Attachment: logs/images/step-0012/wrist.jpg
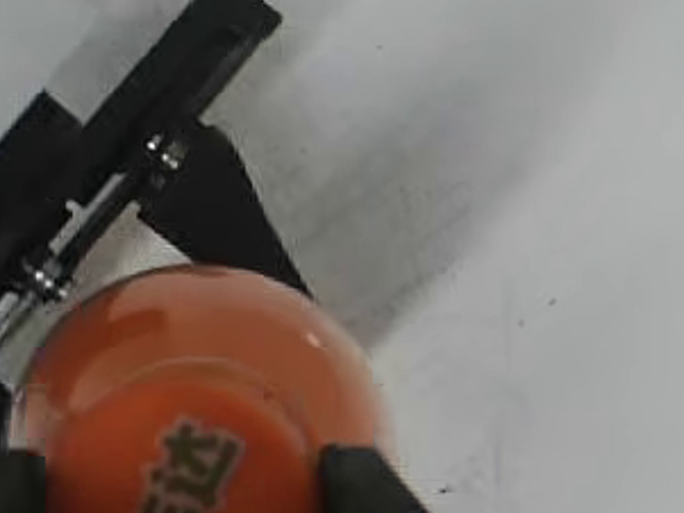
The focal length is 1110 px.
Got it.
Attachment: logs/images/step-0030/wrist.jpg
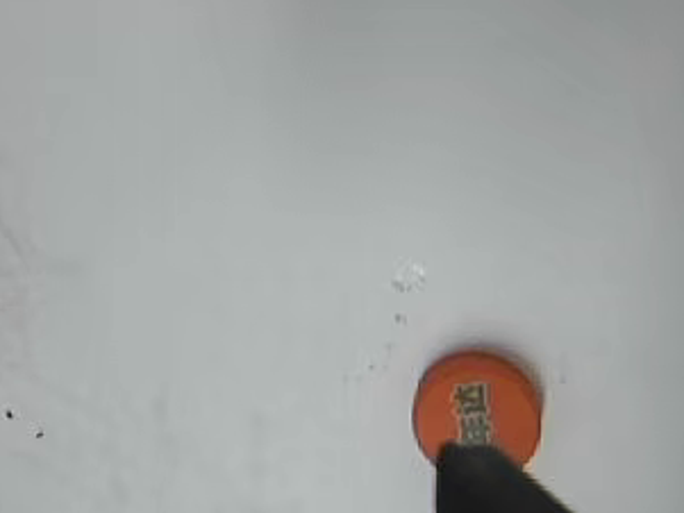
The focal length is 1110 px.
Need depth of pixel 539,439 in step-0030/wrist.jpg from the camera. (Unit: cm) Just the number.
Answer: 26.6
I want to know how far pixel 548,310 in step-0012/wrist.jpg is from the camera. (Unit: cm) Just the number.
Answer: 36.1
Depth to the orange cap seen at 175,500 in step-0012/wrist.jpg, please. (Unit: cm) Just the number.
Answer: 10.4
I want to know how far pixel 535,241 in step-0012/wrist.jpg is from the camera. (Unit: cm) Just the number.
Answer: 36.2
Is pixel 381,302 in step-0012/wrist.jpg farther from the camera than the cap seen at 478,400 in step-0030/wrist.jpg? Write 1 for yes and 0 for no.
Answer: 1
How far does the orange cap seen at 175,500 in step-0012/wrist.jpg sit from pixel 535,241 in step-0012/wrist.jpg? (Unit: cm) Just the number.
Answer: 27.0
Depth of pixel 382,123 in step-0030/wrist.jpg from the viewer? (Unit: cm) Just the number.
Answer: 26.2
